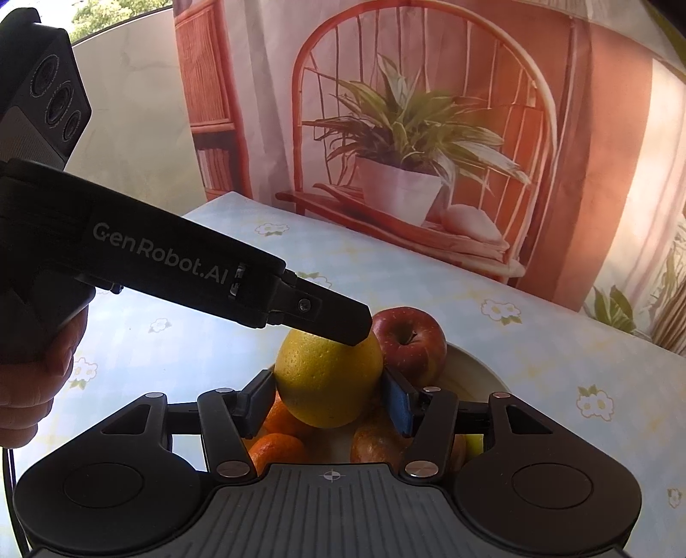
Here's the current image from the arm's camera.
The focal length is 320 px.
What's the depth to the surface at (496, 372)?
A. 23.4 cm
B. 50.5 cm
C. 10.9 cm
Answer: A.
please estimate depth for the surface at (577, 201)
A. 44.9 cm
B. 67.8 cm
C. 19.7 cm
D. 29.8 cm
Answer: D.
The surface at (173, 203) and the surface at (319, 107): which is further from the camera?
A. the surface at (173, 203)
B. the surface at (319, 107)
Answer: A.
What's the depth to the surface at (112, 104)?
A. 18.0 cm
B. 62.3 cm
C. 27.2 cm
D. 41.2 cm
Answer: B.
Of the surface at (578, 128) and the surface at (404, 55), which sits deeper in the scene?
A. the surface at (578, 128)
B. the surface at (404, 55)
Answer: B.
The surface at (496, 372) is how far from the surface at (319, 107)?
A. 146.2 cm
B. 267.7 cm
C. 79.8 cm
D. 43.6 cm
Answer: D.
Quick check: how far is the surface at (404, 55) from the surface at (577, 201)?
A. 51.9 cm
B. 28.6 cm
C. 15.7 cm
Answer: B.
